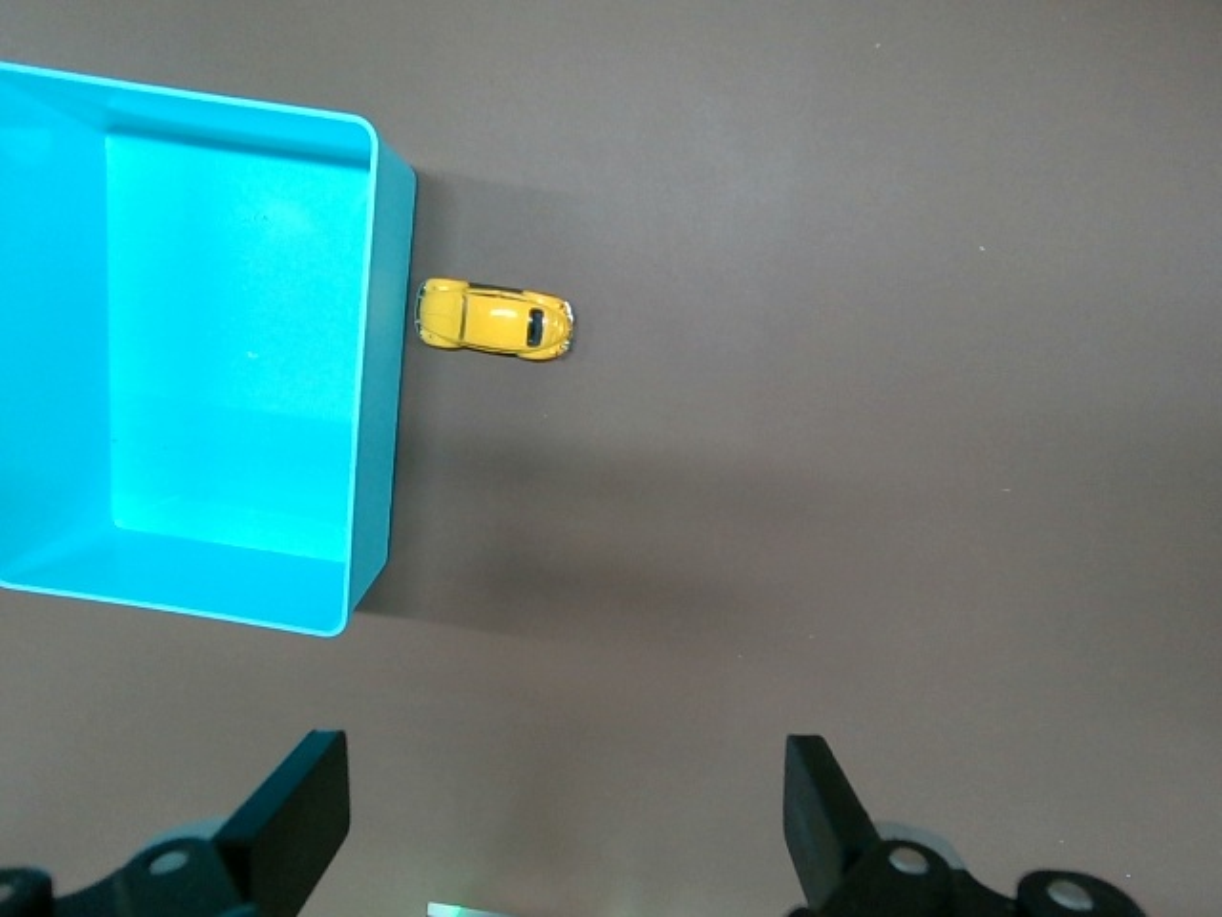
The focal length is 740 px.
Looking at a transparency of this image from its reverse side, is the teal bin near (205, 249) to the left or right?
right

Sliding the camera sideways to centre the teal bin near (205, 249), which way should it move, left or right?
left

